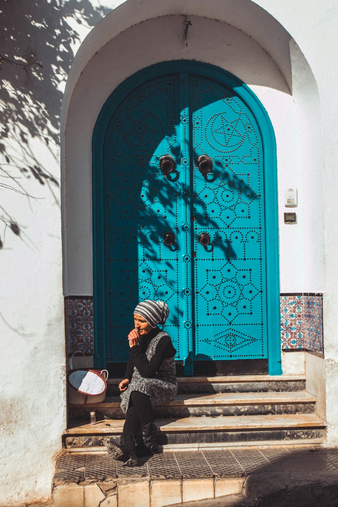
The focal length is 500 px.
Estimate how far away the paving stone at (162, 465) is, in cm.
387.7
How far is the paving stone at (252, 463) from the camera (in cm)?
402.0
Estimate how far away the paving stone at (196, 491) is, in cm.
371.3
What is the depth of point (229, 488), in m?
3.721
